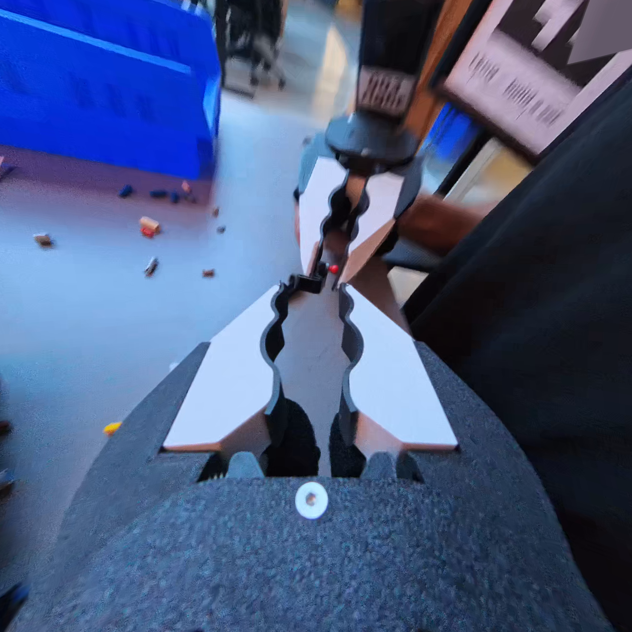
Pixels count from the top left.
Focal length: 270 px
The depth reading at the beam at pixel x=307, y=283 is 15.4 cm.
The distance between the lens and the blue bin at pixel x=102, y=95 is 23.0 cm.
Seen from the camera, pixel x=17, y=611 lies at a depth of 10.8 cm.
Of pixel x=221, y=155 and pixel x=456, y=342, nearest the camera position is pixel x=456, y=342.
